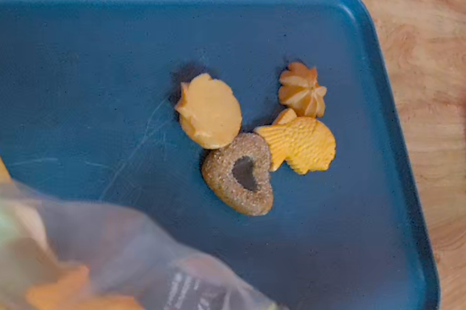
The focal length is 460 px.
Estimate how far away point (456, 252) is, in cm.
43.6
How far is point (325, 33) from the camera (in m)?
0.360
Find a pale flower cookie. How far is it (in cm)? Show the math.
Pixel: (299, 89)
Edge pixels: (299, 115), (305, 65)
Size in the image = √((305 - 299)² + (115 - 65)²) = 50 px
Real size ≈ 3.4 cm
Distance = focal length · real size / size in the image = 460 · 3.4 / 50 = 31.3 cm
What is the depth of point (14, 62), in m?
0.218
